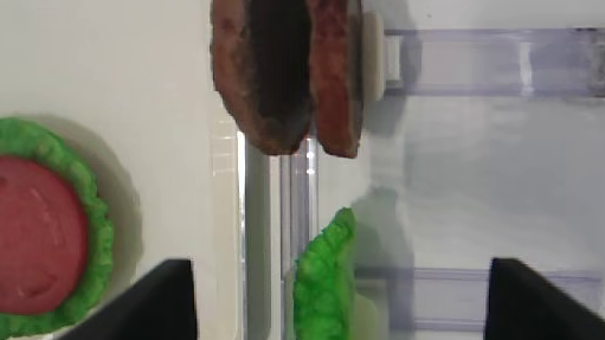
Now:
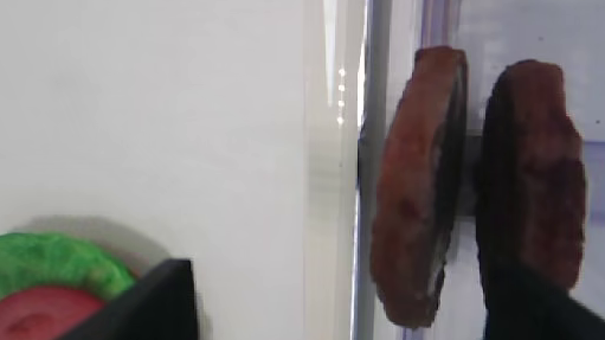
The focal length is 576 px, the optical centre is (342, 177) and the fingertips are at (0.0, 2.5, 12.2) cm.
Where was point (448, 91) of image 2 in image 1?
out of view
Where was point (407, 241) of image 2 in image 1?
[229, 49]
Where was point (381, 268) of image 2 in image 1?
[218, 74]
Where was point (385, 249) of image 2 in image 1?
[217, 58]
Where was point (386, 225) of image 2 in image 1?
[216, 41]
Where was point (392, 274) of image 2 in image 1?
[224, 76]
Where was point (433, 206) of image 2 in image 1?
[249, 26]
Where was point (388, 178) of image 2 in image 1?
[216, 6]
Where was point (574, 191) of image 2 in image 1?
[336, 3]
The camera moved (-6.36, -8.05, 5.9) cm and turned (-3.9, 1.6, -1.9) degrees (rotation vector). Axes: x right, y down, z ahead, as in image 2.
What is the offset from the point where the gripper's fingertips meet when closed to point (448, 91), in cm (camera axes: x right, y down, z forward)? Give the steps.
Match in image 1: out of view, so can't triangulate
Depth ~ 15.9 cm
Right of the camera = (x - centre x) * depth / focal length = (448 - 342) * 15.9 / 576 = 2.9 cm
Down from the camera = (y - centre y) * depth / focal length = (91 - 177) * 15.9 / 576 = -2.4 cm
From the fingertips = (right, down, depth) - fingertips = (2.9, -2.4, 15.9) - (0.0, 2.5, 12.2) = (2.9, -4.9, 3.7) cm
If I closed now, would that point be between the fingertips? no
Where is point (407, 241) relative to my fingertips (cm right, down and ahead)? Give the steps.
Match in image 1: (229, 49)
Lens distortion: small
Corrected for the turn = (229, 49) rotated by (3.9, -1.6, 1.9) degrees = (215, 2)
Shift in y = 2 - 241 = -239 px
Pixels from centre = 2 - 177 = -175 px
Depth = (focal length * move down - pixels from centre * move ahead) / shift = (576 * (-8.05) - (-175) * 5.9) / (-239) = (-4636.8 - (-1032.5)) / (-239) = -3604.3 / (-239) = 15.1 cm
Right of the camera = (x - centre x) * depth / focal length = (407 - 342) * 15.1 / 576 = 1.7 cm
Down from the camera = (y - centre y) * depth / focal length = (241 - 177) * 15.1 / 576 = 1.7 cm
From the fingertips = (right, down, depth) - fingertips = (1.7, 1.7, 15.1) - (0.0, 2.5, 12.2) = (1.7, -0.8, 2.9) cm
If I closed now, would that point be between the fingertips? no
